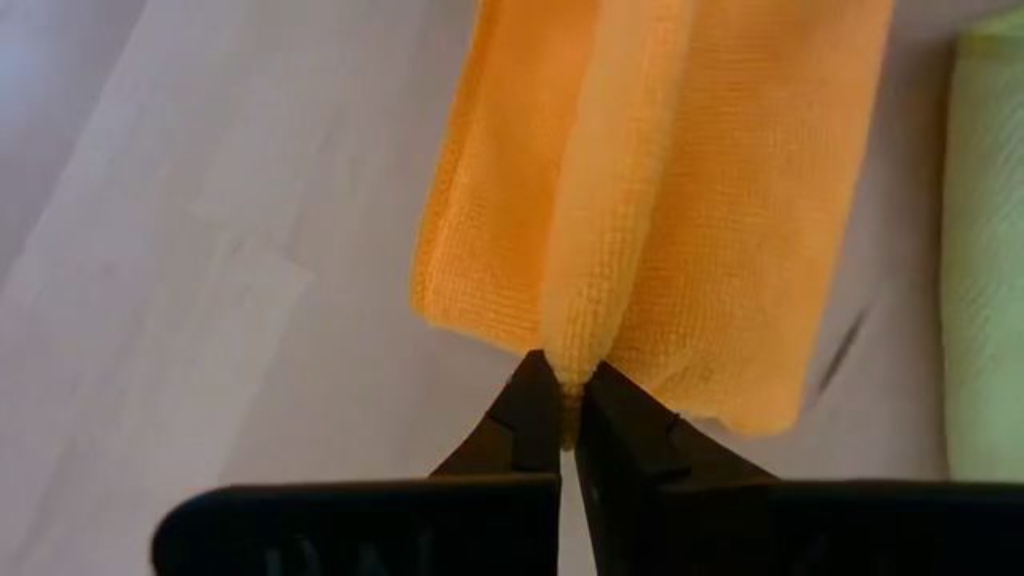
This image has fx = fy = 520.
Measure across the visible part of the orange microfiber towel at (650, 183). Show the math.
Actual span ≈ 10.4 cm
Opposite edges: (445, 143), (844, 222)
Span in pixels = √((844 − 445)² + (222 − 143)²) = 407 px
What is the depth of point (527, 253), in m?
0.132
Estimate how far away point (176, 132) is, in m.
0.164
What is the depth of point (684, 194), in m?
0.126
